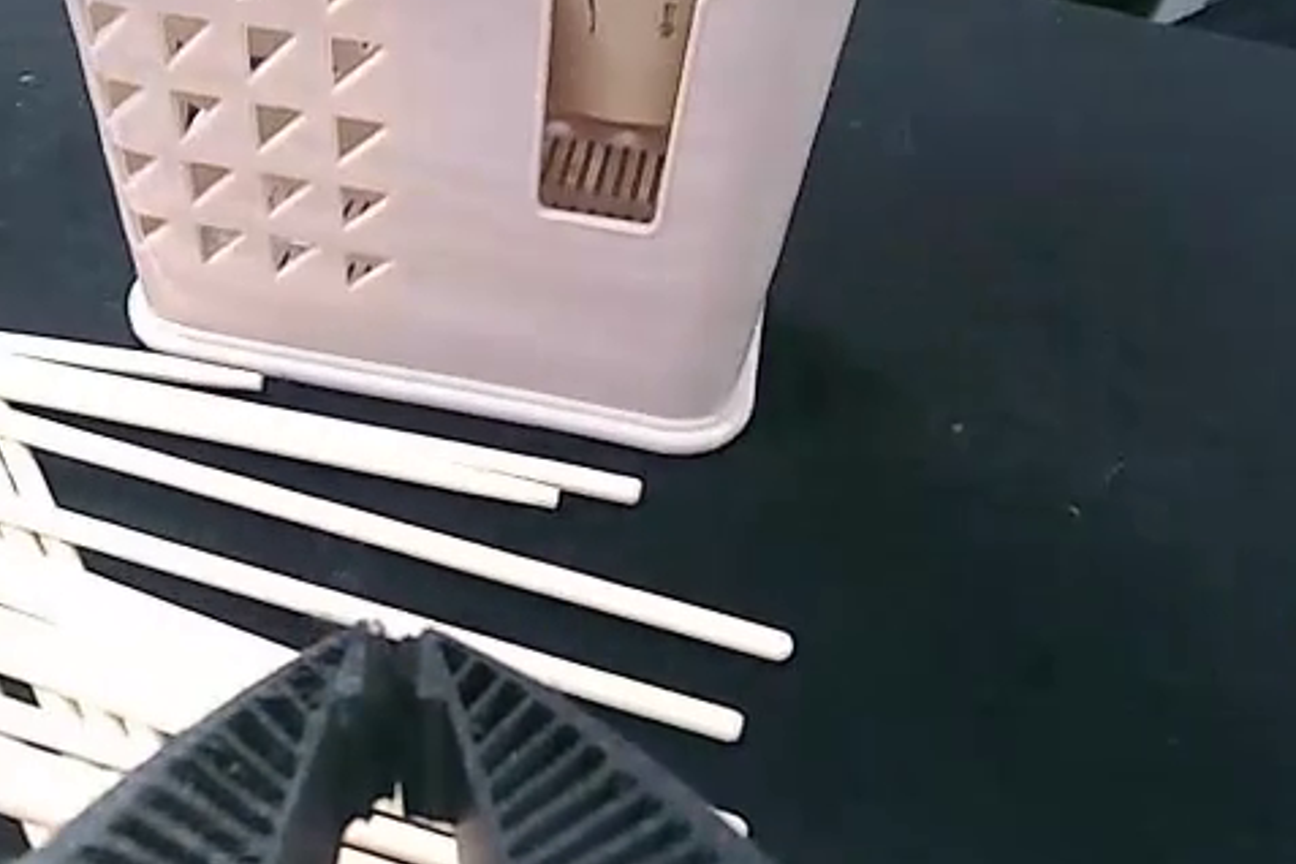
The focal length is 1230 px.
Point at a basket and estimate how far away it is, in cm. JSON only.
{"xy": [444, 74], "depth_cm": 22.1}
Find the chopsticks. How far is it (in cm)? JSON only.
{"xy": [183, 471], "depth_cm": 24.3}
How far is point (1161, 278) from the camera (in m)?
0.279
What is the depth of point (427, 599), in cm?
22.6
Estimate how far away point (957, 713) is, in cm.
21.2
